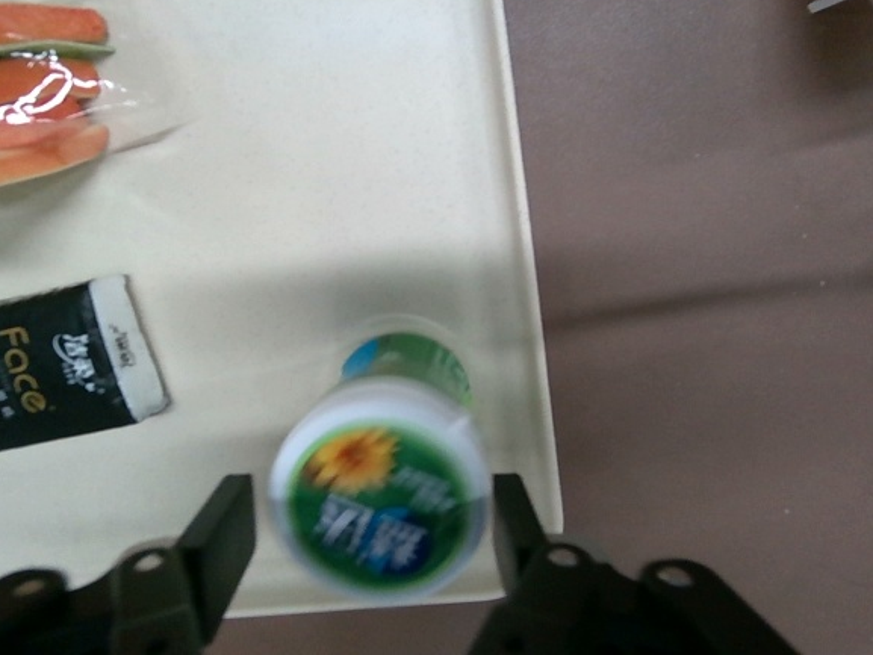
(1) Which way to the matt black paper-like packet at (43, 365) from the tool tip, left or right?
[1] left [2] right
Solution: 1
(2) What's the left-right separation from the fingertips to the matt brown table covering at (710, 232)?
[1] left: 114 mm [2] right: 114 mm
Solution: 2
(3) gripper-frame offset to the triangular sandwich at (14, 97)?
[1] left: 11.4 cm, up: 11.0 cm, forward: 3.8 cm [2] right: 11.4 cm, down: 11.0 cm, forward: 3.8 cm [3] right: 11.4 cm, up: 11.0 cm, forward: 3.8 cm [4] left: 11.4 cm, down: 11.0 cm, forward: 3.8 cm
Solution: 1
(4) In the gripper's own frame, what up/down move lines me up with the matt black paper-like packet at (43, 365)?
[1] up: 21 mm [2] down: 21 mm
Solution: 1
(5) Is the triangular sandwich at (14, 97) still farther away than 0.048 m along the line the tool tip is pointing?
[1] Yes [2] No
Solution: 2
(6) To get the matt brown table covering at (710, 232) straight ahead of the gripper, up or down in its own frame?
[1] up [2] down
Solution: 1
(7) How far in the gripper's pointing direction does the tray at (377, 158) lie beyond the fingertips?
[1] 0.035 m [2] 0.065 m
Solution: 2
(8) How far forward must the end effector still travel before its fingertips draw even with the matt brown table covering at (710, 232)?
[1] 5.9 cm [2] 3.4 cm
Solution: 1
